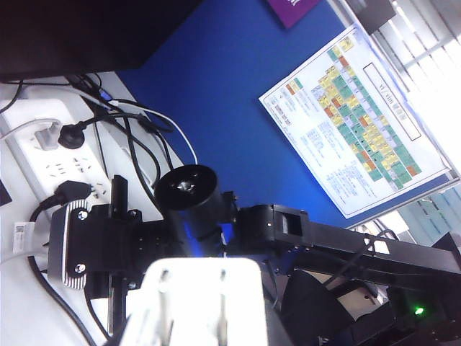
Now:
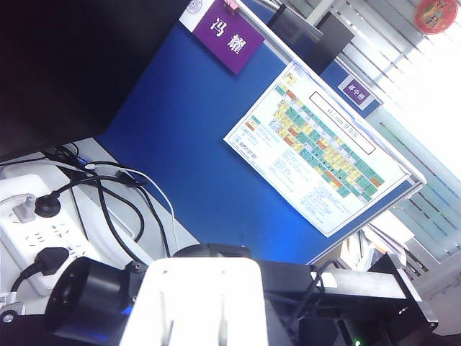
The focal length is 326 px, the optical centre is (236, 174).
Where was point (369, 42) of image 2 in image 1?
[409, 23]
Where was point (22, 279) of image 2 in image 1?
[41, 209]
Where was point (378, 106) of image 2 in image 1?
hidden
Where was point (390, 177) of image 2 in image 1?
[428, 168]
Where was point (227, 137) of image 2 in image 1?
[264, 97]
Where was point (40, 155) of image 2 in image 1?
[64, 80]
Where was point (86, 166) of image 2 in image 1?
[110, 102]
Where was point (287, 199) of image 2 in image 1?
[313, 173]
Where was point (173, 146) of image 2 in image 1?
[202, 97]
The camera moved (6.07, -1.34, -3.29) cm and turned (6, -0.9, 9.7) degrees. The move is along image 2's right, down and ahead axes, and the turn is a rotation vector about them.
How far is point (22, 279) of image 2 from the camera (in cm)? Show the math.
In image 1: (41, 209)
Lens distortion: small
Without the rotation = (41, 209) rotated by (-6, 0.9, -9.7) degrees = (55, 276)
Parallax in x = 55 - 22 = 33 px
Pixels from centre = 55 - 236 = -181 px
Depth = (focal length * move right - pixels from centre * move ahead) / parallax = (326 * 6.07 - (-181) * (-3.29)) / 33 = (1978.82 - 595.49) / 33 = 1383.33 / 33 = 41.9 cm
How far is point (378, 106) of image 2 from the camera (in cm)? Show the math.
In image 1: hidden, so can't triangulate
Estimated depth ~ 168.0 cm
